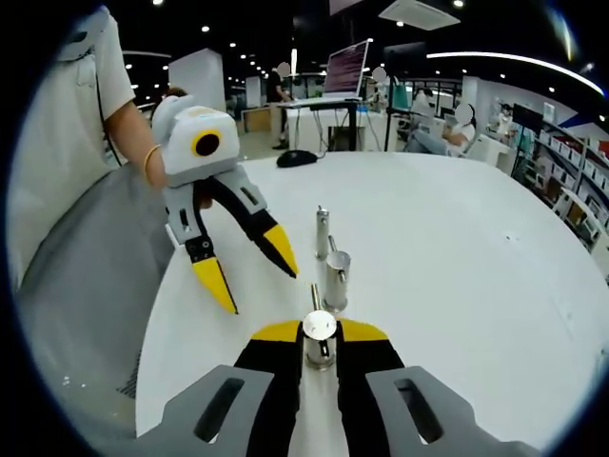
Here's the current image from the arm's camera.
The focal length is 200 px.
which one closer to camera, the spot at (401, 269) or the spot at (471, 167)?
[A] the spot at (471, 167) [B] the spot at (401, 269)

B

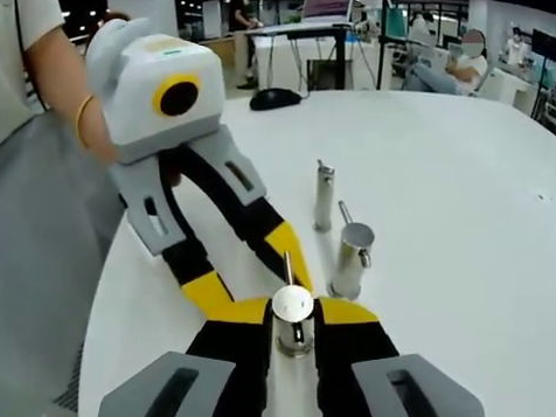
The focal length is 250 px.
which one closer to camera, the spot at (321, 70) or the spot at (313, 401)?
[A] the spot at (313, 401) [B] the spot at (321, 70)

A

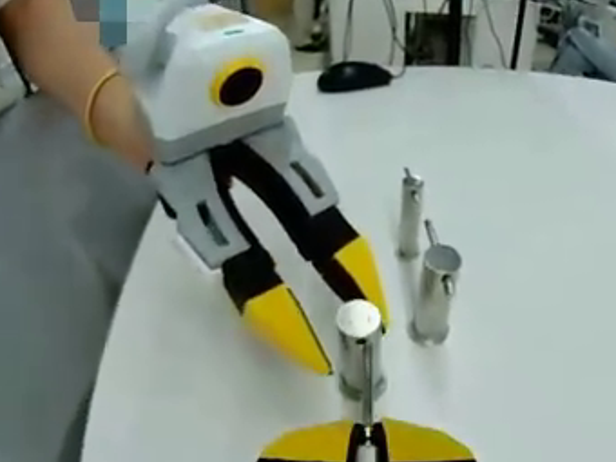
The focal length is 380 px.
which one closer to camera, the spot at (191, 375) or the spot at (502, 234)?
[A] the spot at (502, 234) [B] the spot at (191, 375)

B

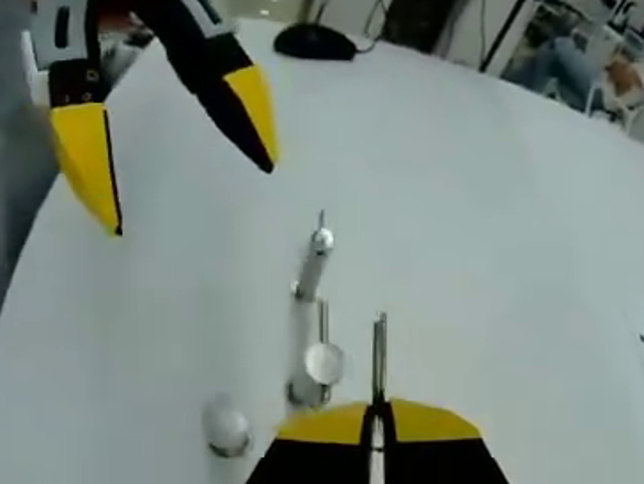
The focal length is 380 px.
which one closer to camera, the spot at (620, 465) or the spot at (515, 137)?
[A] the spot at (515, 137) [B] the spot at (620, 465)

B

